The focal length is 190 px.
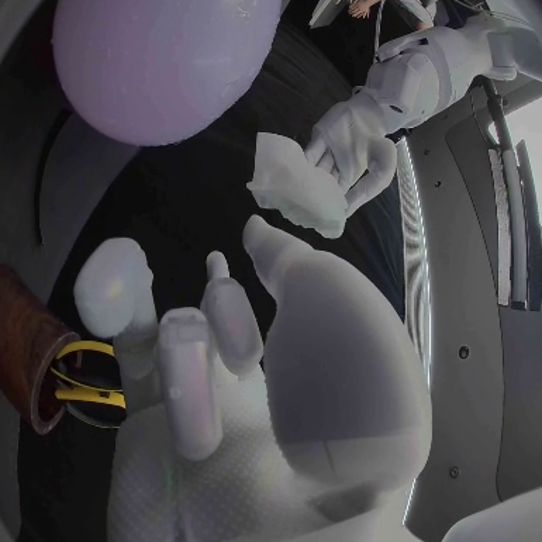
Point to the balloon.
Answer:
[164,40]

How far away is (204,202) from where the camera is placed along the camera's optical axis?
2.126ft

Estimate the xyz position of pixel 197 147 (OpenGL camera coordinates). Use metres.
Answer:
(-0.293, 0.405, -0.681)

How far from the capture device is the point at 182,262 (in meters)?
0.567

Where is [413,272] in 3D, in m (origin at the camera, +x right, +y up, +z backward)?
(1.246, 0.013, -1.394)

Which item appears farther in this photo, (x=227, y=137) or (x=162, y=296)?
(x=227, y=137)

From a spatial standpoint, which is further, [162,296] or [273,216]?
[273,216]

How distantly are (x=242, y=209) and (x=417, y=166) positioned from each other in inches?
95.04

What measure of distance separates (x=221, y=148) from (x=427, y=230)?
74.27 inches

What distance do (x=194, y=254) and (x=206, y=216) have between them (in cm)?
12.2

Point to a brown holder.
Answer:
(13, 351)

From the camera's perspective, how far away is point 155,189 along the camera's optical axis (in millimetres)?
563

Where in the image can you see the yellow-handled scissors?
(80,385)

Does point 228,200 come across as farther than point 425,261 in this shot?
No

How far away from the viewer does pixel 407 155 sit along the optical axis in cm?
206.7

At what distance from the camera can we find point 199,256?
1.960 feet

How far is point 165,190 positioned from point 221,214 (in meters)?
0.214

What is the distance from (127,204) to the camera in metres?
0.505

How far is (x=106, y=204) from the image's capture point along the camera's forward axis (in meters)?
0.468

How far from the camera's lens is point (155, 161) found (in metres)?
0.580

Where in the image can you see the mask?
(286, 186)
